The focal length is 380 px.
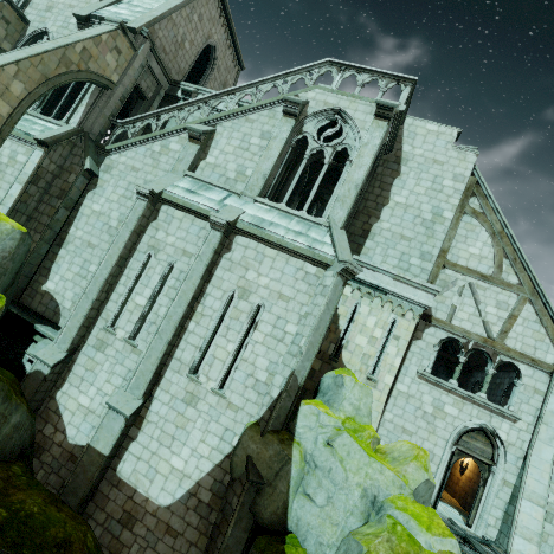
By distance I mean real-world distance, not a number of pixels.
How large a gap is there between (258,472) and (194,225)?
7935 mm

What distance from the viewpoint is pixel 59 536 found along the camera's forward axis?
27.8 feet

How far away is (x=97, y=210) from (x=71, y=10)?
10918 millimetres

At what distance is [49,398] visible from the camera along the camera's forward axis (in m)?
12.0

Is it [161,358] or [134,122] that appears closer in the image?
[161,358]

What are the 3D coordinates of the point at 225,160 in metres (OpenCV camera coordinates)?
(-2.07, -4.66, 14.72)

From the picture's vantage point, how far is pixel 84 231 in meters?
14.7

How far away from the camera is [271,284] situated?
12.3 m

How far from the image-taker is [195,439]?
1133cm

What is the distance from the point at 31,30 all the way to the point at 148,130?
751 cm

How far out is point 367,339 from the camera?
14691mm

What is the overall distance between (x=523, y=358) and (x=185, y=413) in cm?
1213

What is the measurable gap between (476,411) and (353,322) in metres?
5.21

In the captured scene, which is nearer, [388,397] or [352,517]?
[352,517]

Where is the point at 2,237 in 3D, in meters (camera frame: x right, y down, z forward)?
(-8.69, -1.26, 11.11)

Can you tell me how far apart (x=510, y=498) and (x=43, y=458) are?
15244 mm

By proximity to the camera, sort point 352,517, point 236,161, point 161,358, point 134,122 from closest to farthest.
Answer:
point 352,517 → point 161,358 → point 236,161 → point 134,122

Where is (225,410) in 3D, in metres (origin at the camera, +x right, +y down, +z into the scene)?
(-1.59, 3.99, 11.51)

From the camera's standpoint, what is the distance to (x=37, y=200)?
46.9 ft

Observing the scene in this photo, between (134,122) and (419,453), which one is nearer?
(419,453)

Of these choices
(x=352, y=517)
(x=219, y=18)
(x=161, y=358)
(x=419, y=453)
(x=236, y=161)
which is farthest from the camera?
(x=219, y=18)

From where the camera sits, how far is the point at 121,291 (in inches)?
505

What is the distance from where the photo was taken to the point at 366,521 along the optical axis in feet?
30.1
